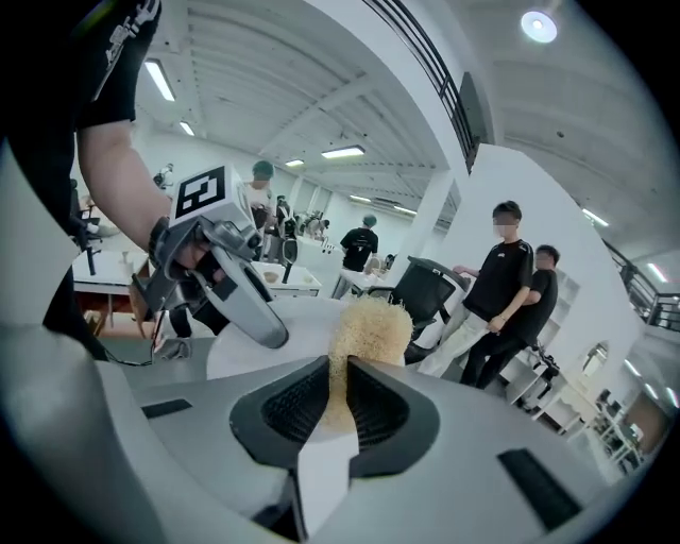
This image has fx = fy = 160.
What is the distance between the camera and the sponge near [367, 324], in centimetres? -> 11.1
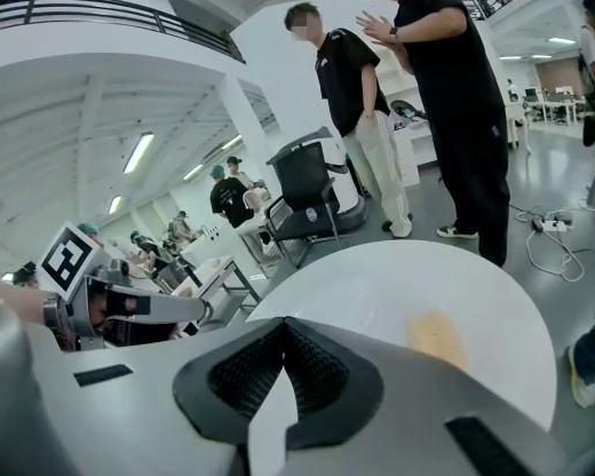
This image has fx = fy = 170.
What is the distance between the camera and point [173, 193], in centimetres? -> 450.2
